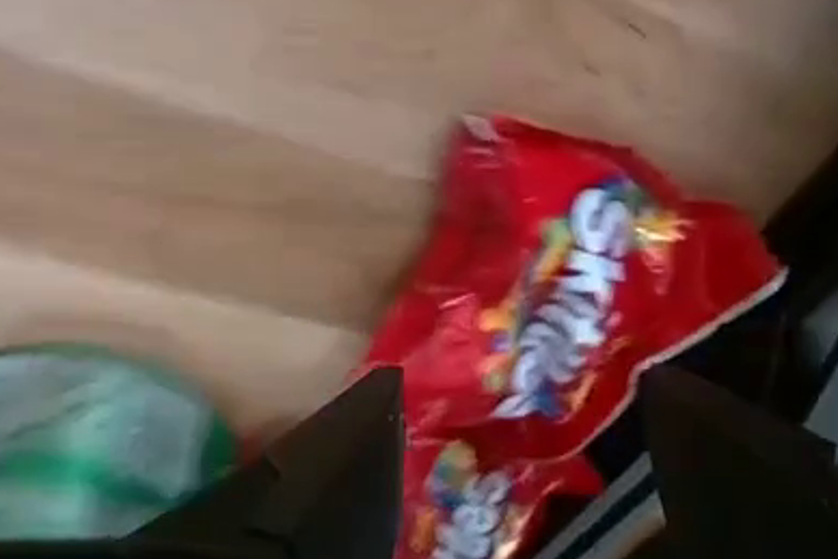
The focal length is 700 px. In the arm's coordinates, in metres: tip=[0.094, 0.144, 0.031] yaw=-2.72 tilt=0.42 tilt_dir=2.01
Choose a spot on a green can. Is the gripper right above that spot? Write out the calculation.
Green can: pixel (46, 450)
Going straight down, the gripper lands at: (525, 271)
Error right in the picture ≈ -0.091 m
Error up in the picture ≈ -0.028 m
Picture right, in the arm's axes = (cos(yaw), sin(yaw)) = (cos(-2.72), sin(-2.72)) = (-0.912, -0.409)
Picture up, in the arm's axes = (-sin(yaw), cos(yaw)) = (0.409, -0.912)
Move = error right · picture right + error up · picture up = -0.091 · (-0.912, -0.409) + (-0.028) · (0.409, -0.912) = (0.072, 0.063) m
Goal = tip + move = (0.094, 0.144) + (0.072, 0.063) = (0.166, 0.207) m
Length of the move = √(0.072² + 0.063²) = 0.096 m
Lined up (within 0.02 m)? 0.096 ≥ 0.02, so no
